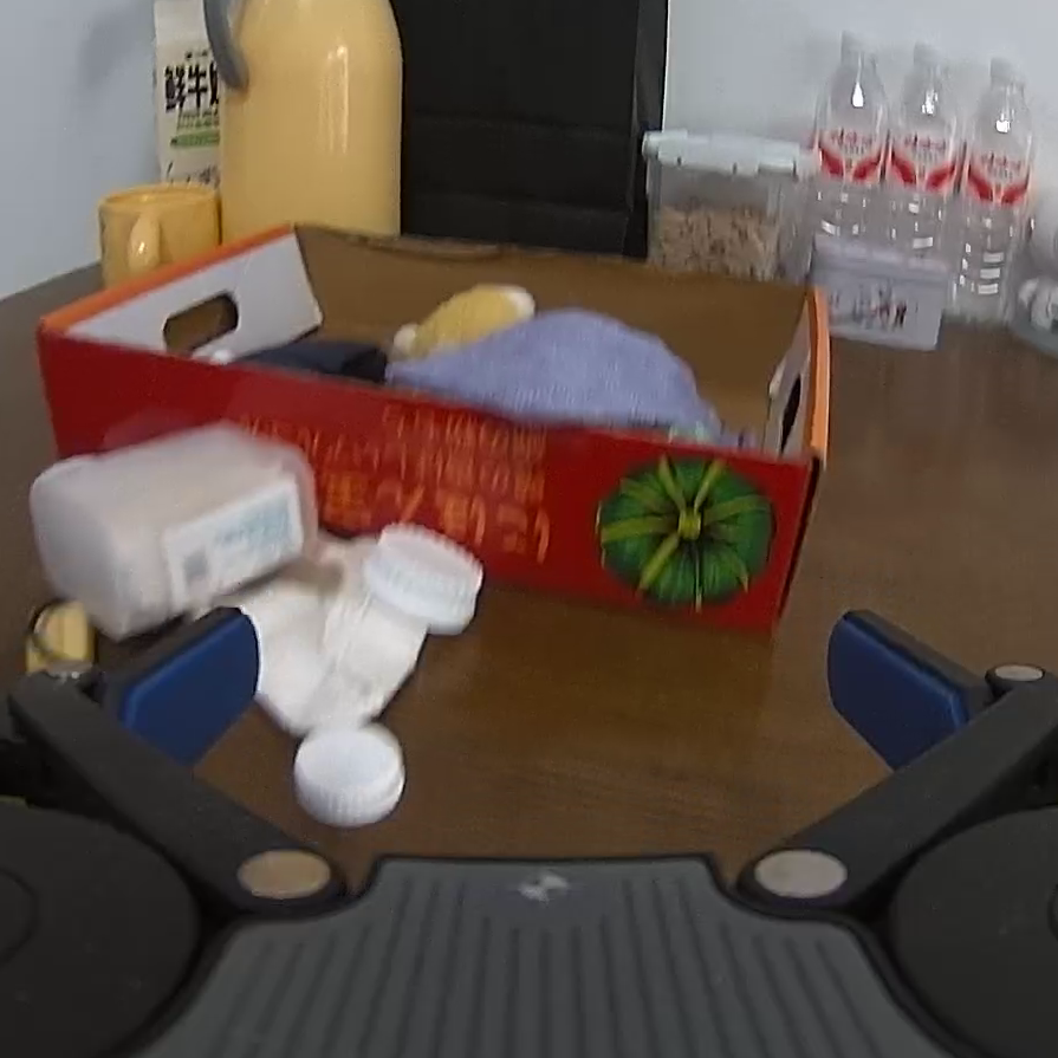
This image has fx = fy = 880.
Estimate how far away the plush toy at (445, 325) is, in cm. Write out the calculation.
Real size ≈ 6.7 cm
Opposite edges: (392, 348), (526, 292)
Size in the image = √((526 - 392)² + (348 - 292)²) = 145 px
Depth = focal length · real size / size in the image = 880 · 6.7 / 145 = 40.7 cm
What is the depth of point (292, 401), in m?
0.308
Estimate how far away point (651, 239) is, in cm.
65.7
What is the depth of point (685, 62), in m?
0.713
